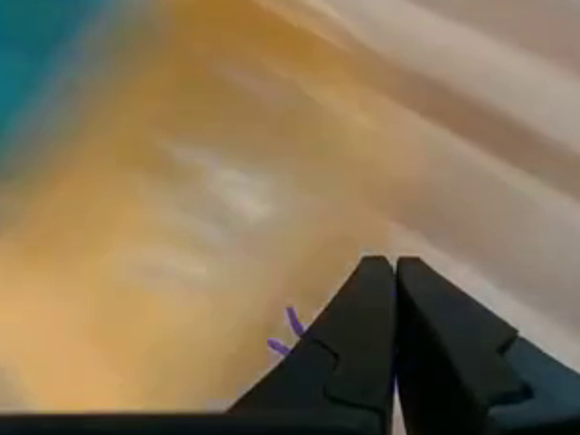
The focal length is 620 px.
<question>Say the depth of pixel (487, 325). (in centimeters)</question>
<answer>7.5 cm</answer>
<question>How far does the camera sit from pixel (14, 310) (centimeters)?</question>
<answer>34.8 cm</answer>
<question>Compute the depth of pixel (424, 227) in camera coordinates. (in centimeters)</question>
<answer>25.2 cm</answer>
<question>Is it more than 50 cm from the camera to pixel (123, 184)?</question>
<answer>no</answer>
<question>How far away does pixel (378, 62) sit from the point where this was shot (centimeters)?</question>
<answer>27.4 cm</answer>
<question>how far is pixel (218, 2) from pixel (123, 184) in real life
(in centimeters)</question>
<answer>10.6 cm</answer>
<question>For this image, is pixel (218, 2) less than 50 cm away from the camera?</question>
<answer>yes</answer>
